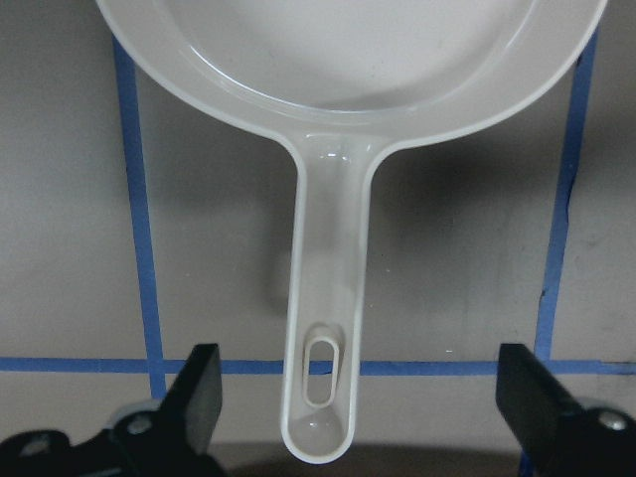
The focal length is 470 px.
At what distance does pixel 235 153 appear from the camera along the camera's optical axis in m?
0.25

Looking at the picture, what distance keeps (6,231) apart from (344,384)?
8.35 inches

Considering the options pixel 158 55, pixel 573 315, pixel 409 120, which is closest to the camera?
pixel 158 55

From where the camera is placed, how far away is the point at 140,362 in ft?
0.94

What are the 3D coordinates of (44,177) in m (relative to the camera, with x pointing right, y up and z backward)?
(-0.155, 0.033, -0.255)

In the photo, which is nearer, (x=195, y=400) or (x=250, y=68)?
(x=195, y=400)

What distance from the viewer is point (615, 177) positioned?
25.6 cm

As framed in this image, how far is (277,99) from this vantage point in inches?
9.43

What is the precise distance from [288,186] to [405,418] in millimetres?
166

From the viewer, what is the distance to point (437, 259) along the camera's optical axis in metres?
0.27

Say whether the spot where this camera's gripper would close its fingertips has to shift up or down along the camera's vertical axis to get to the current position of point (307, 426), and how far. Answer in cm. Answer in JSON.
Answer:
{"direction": "down", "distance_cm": 3.9}

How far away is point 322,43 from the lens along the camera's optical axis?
23.4cm

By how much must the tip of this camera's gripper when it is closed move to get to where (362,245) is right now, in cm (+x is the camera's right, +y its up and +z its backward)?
(0.3, 3.5, -3.1)

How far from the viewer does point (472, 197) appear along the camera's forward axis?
0.26 meters

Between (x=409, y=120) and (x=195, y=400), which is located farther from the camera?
(x=409, y=120)

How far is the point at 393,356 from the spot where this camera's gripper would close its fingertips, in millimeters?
134

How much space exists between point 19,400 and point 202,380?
0.799 feet

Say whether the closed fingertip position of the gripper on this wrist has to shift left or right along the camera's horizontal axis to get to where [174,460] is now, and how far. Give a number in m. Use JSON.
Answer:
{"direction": "left", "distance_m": 0.038}

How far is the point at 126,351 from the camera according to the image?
283 mm

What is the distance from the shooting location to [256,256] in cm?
26.7

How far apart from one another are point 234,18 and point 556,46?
15.1 cm

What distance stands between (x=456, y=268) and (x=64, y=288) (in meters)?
0.23

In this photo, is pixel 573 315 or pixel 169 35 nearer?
pixel 169 35

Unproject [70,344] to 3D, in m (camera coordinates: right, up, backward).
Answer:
(-0.155, -0.065, -0.281)

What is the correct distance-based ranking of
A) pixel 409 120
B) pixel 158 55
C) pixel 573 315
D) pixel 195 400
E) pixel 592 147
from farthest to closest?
pixel 573 315
pixel 592 147
pixel 409 120
pixel 158 55
pixel 195 400

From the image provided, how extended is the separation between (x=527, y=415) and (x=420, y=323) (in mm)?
157

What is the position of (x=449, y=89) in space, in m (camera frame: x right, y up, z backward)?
(0.064, 0.076, -0.239)
